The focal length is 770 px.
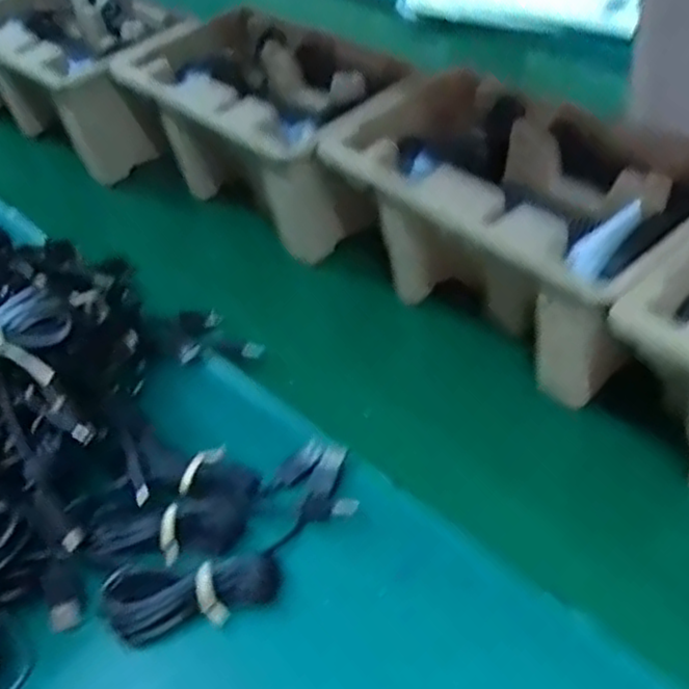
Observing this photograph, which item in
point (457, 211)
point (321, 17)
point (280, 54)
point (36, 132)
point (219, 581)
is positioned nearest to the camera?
point (219, 581)

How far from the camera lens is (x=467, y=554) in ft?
1.365

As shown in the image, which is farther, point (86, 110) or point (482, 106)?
point (86, 110)

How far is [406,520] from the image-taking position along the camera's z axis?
0.418m

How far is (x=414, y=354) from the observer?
22.19 inches

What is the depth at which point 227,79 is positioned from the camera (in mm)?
589

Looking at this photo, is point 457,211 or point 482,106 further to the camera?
point 482,106

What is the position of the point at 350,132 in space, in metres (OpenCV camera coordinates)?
(0.004, -0.142, 0.514)

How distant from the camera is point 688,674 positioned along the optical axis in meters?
0.416

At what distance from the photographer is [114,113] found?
2.154 ft

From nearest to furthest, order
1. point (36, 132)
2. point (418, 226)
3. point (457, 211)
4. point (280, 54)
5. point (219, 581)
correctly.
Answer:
point (219, 581) < point (457, 211) < point (418, 226) < point (280, 54) < point (36, 132)

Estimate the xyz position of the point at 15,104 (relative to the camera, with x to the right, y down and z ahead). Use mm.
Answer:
(-325, -237, 760)

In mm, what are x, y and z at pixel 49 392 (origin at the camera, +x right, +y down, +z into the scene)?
(-152, 25, 396)

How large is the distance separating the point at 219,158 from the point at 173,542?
0.340 meters

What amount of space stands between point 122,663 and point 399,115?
0.370m

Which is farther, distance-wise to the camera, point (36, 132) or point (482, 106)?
point (36, 132)

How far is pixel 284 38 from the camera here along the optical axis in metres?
0.625

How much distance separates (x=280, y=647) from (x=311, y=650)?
1.6 centimetres

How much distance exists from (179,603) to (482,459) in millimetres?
221

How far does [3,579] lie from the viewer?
38.5cm

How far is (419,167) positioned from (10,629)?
0.350 metres

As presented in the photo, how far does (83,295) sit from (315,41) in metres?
0.296

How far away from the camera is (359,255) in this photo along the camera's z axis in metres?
0.583
